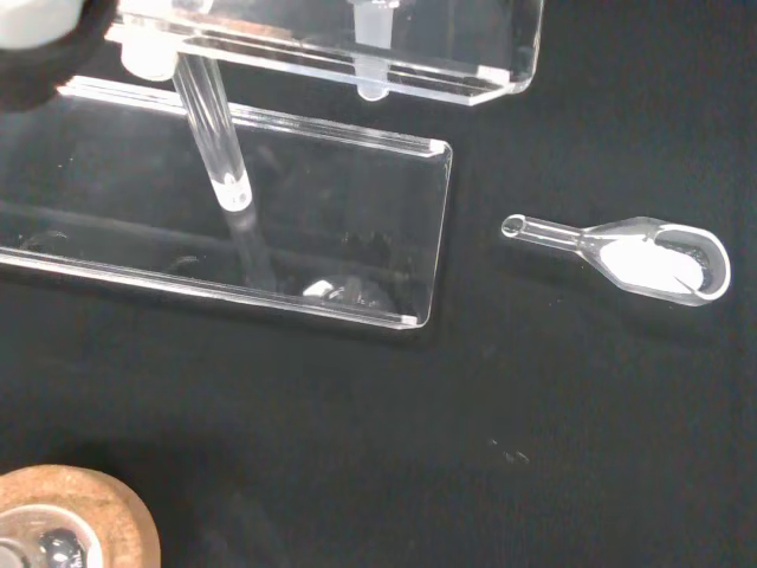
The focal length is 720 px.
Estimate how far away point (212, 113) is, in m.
0.262
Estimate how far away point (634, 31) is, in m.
0.390
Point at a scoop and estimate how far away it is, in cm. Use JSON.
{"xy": [646, 256], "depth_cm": 34.0}
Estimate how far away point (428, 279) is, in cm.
34.0
